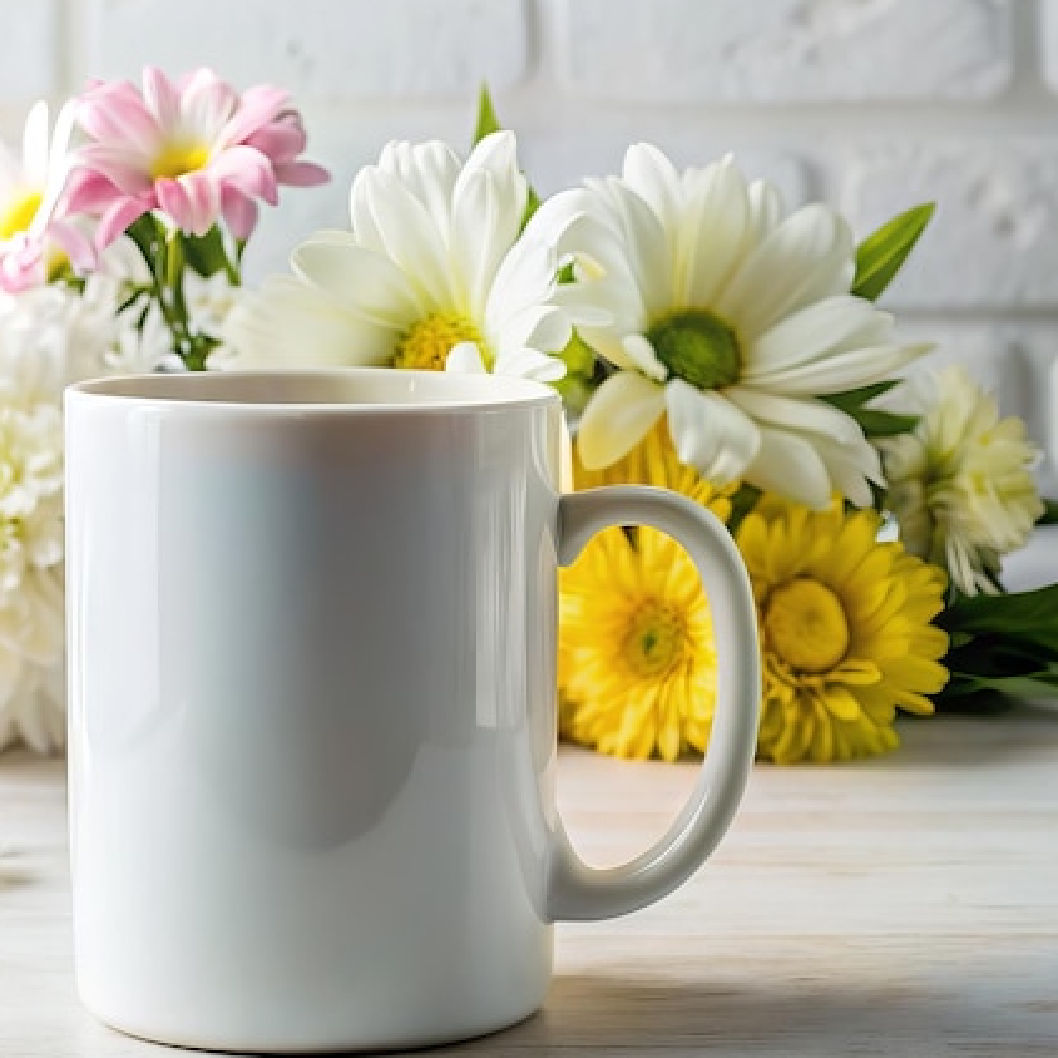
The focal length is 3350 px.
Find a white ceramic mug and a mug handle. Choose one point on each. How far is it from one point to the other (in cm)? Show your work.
White ceramic mug: pixel (342, 703), depth ≈ 49.2 cm
Mug handle: pixel (728, 708), depth ≈ 51.5 cm
Difference across the image ≈ 6.0 cm
Depth difference = 51.5 − 49.2 = 2.3 cm
Distance = √(difference across the image² + depth difference²) = √(6.0² + 2.3²) = 6.4 cm
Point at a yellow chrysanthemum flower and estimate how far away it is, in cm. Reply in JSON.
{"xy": [638, 623], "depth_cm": 68.8}
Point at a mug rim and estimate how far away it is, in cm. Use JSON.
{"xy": [322, 402], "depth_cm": 54.9}
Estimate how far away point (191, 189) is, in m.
0.700
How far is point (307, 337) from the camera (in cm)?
68.3
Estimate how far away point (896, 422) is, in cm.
71.9
